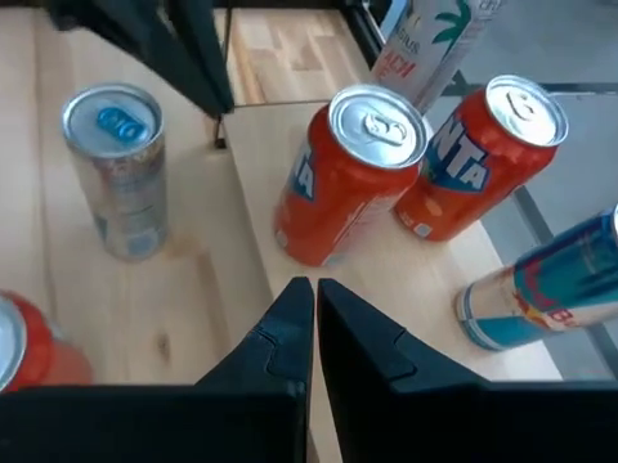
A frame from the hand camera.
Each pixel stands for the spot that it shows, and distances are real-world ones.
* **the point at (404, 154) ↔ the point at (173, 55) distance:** 12.0 cm
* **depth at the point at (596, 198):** 179.2 cm
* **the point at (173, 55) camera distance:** 15.2 cm
